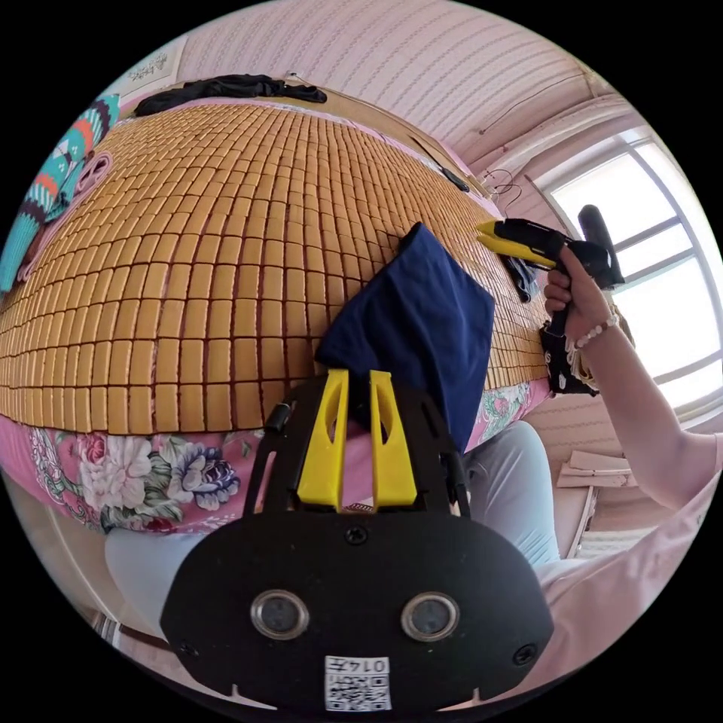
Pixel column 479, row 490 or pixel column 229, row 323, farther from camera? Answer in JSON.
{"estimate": "pixel column 479, row 490"}

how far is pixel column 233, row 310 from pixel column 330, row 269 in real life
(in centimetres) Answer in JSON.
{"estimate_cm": 14.0}

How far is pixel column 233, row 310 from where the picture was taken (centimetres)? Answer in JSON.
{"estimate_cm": 20.0}

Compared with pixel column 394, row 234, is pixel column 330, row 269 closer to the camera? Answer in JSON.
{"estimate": true}

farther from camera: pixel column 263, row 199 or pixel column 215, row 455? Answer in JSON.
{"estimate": "pixel column 263, row 199"}

